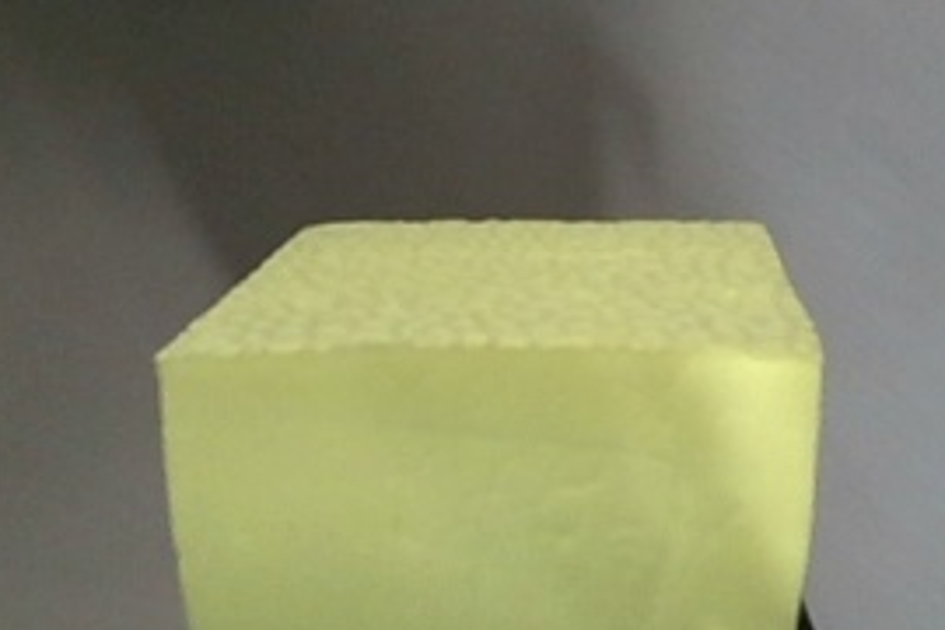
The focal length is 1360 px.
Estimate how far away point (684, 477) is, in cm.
11.9
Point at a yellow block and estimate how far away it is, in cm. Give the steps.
Location: (495, 463)
Endpoints: (183, 588), (799, 588)
Span in the image = 799 − 183 = 616 px
True span ≈ 5.5 cm
Depth = focal length × true span ÷ span in the image = 1360 × 5.5 ÷ 616 = 12.1 cm
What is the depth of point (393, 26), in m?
0.236
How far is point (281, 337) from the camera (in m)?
0.120
